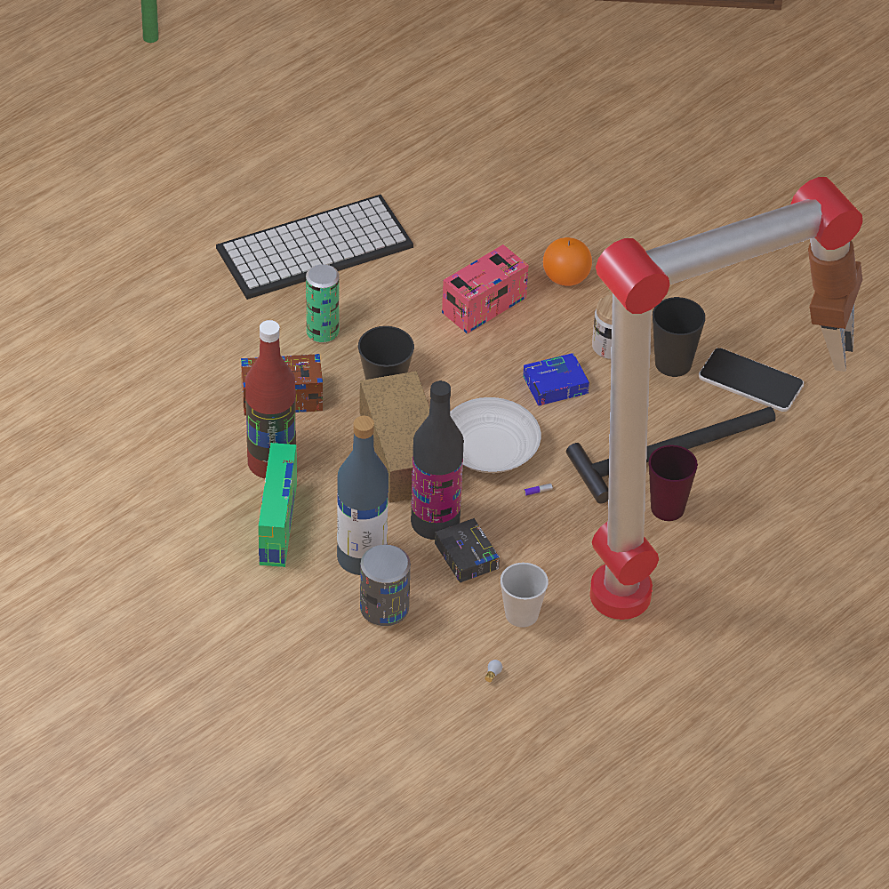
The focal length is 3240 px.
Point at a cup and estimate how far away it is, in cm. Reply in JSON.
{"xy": [670, 481], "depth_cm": 492.2}
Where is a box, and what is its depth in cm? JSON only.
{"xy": [395, 425], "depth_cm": 502.5}
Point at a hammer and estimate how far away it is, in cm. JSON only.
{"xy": [684, 440], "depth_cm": 508.9}
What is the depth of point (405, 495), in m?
5.013
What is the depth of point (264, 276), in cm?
531.6
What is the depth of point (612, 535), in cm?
476.5
